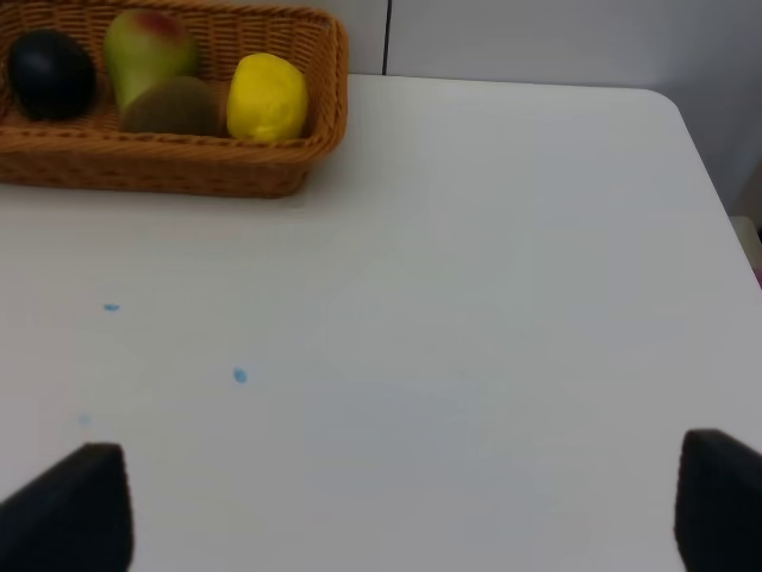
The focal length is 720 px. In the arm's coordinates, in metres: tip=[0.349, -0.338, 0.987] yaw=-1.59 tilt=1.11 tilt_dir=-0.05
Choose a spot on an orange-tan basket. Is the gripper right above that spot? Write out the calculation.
Orange-tan basket: at (180, 166)
Where the gripper would land: below the picture
Offset right in the picture ≈ -0.130 m
Offset up in the picture ≈ 0.341 m
Picture right, in the arm's axes = (cos(yaw), sin(yaw)) = (cos(-1.59), sin(-1.59)) = (-0.019, -1.000)
Picture up, in the arm's axes = (-sin(yaw), cos(yaw)) = (1.000, -0.019)
Move = offset right · picture right + offset up · picture up = -0.130 · (-0.019, -1.000) + 0.341 · (1.000, -0.019) = (0.343, 0.124) m
New position = tip + move = (0.349, -0.338) + (0.343, 0.124) = (0.692, -0.214) m
Distance to move = √(0.343² + 0.124²) = 0.365 m
Lined up (within 0.02 m)? 0.365 ≥ 0.02, so no
